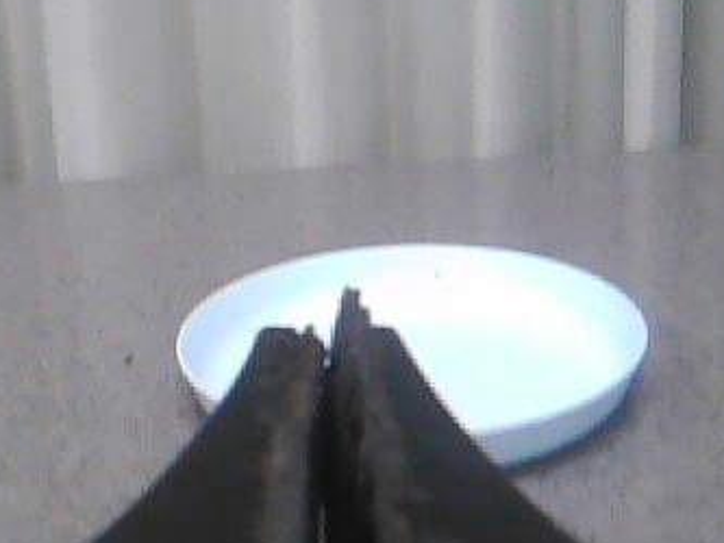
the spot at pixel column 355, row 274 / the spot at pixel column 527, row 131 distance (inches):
12.1
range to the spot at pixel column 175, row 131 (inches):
30.5
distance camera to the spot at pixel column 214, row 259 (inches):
23.1
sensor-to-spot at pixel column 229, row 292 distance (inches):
18.8
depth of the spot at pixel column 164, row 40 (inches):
29.6
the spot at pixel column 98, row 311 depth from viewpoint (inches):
20.4
